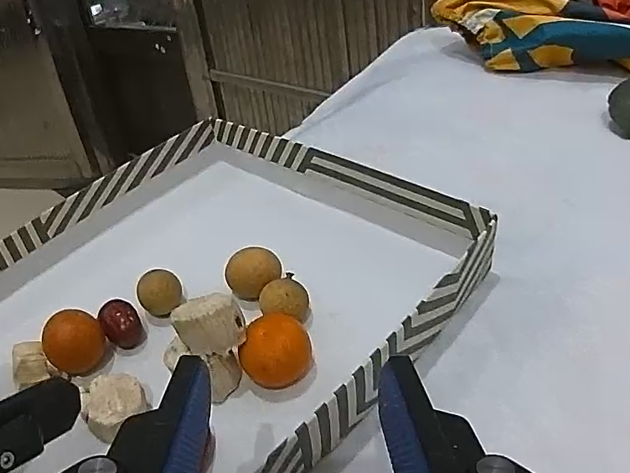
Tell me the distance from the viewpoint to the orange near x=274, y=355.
20.8 centimeters.
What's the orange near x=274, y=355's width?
3.0 centimeters.
